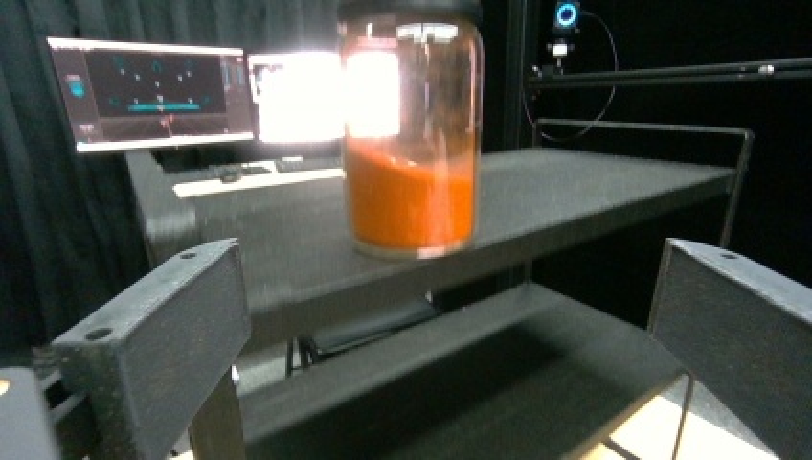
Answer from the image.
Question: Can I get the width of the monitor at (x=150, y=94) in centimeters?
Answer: 40 cm

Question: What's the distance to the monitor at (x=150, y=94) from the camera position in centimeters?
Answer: 167 cm

